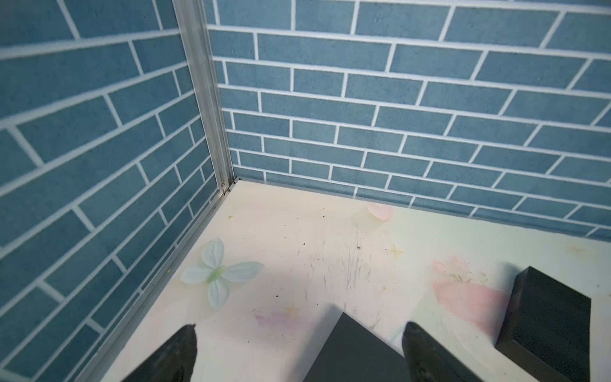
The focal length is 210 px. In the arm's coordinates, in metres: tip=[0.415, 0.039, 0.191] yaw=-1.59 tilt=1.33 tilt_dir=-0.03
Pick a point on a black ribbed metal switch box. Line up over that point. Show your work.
Black ribbed metal switch box: at (544, 337)
Spot straight below the gripper: below the image
Error right in the image ~ 0.309 m
Error up in the image ~ 0.060 m
Image right, in the arm's axes = (cos(yaw), sin(yaw)) = (cos(-1.59), sin(-1.59)) = (-0.019, -1.000)
Image up, in the arm's axes = (-sin(yaw), cos(yaw)) = (1.000, -0.019)
Move = error right * image right + error up * image up = 0.309 * (-0.019, -1.000) + 0.060 * (1.000, -0.019) = (0.054, -0.310) m
New position = tip + move = (0.415, 0.039) + (0.054, -0.310) = (0.469, -0.271) m
Distance to move = sqrt(0.054**2 + (-0.310)**2) = 0.315 m
Lined up to begin with (within 0.02 m)? 0.315 >= 0.02, so no
